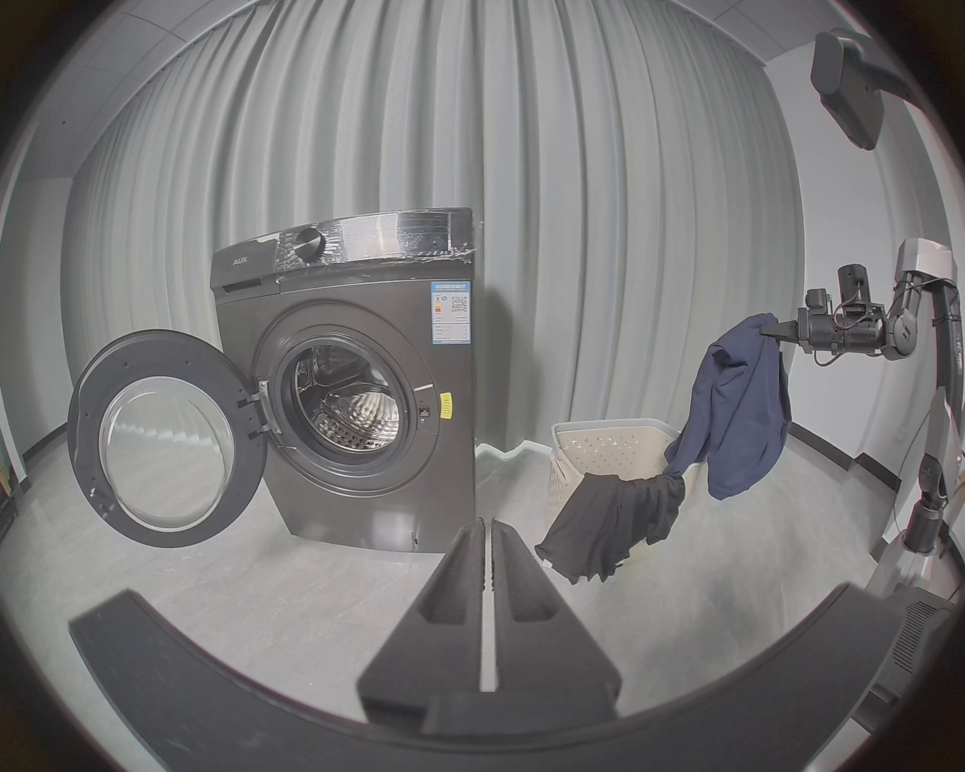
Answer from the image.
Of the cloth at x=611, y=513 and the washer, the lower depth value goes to the cloth.
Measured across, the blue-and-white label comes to 6.9 cm.
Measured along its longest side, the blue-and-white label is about 10.9 cm.
